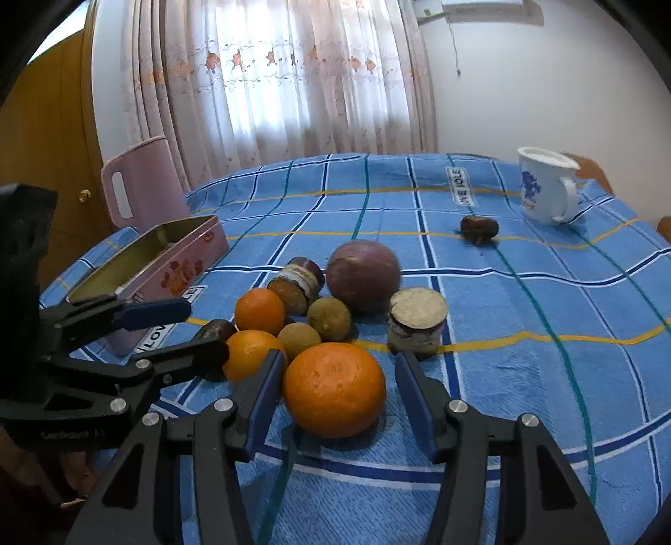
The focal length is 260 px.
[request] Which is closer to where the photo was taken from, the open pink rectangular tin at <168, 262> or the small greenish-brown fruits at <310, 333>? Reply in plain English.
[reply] The small greenish-brown fruits sits closer.
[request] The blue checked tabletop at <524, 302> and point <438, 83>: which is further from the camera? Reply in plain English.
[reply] Point <438, 83> is further away.
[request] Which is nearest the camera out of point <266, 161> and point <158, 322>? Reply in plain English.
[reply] Point <158, 322> sits closer.
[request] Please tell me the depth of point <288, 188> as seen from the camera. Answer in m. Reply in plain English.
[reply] Around 0.454 m.
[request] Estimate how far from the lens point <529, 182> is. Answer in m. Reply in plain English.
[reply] 0.260 m, roughly.
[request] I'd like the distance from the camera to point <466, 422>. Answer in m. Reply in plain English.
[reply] I'd estimate 0.064 m.
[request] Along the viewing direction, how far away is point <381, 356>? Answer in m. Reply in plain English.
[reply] Looks like 0.147 m.
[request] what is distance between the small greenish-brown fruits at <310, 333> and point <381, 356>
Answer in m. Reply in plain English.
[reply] Straight line: 0.044 m.
